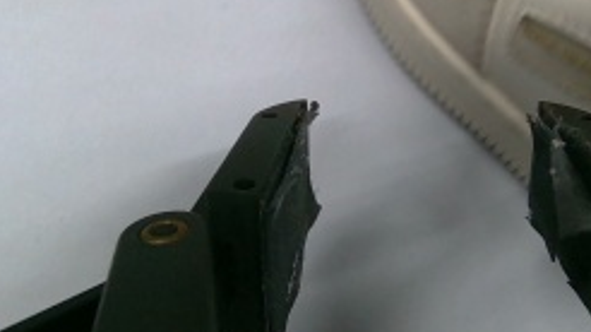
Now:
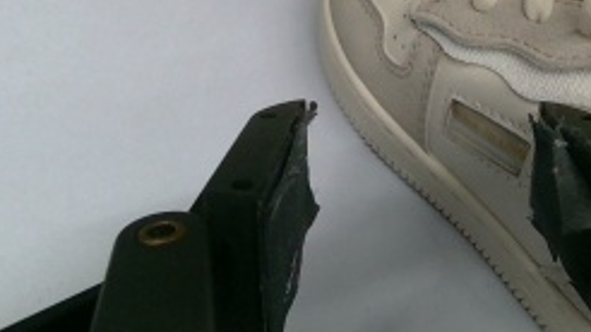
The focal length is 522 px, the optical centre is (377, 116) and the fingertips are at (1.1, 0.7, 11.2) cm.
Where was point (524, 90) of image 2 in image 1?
out of view
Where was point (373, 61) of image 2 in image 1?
out of view
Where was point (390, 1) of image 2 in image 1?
out of view
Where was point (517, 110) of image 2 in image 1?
out of view
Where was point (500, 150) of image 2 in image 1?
[583, 74]
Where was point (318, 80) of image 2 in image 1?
[349, 0]
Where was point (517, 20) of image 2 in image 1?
out of view
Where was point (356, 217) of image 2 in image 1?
[383, 160]
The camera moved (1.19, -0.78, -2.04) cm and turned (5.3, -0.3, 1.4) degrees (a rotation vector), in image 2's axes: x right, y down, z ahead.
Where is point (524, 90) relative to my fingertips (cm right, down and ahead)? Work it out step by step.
Match in image 1: out of view, so can't triangulate
Depth by eye ≈ 11.9 cm
Right of the camera = (x - centre x) × depth / focal length = (524 - 377) × 11.9 / 522 = 3.4 cm
Down from the camera = (y - centre y) × depth / focal length = (90 - 116) × 11.9 / 522 = -0.6 cm
Offset = (right, down, depth) - fingertips = (3.4, -0.6, 11.9) - (1.1, 0.7, 11.2) = (2.3, -1.3, 0.7) cm
Would closing now pinch that exact spot? maybe
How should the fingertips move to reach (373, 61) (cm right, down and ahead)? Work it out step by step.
Match in image 1: out of view, so can't triangulate
Depth by eye ≈ 15.0 cm
Right of the camera = (x - centre x) × depth / focal length = (373 - 377) × 15.0 / 522 = -0.1 cm
Down from the camera = (y - centre y) × depth / focal length = (61 - 116) × 15.0 / 522 = -1.6 cm
Offset = (right, down, depth) - fingertips = (-0.1, -1.6, 15.0) - (1.1, 0.7, 11.2) = (-1.2, -2.3, 3.8) cm
Would closing now pinch that exact spot? no
